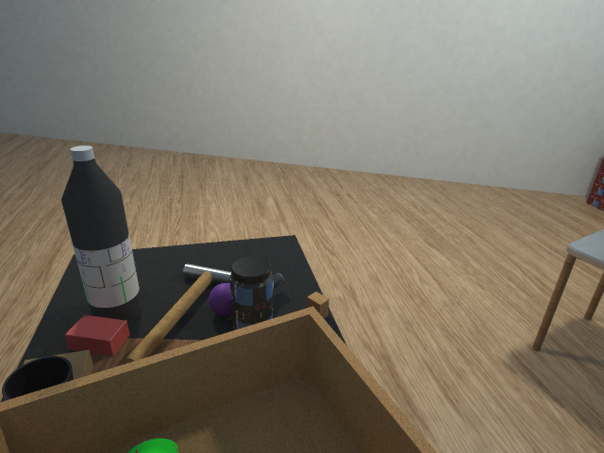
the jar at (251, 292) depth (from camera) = 65.7 cm
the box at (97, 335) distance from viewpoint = 65.4 cm
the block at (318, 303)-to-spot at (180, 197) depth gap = 206.3 cm
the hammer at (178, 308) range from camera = 73.5 cm
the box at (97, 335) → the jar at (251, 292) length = 25.7 cm
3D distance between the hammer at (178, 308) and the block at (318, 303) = 25.3 cm
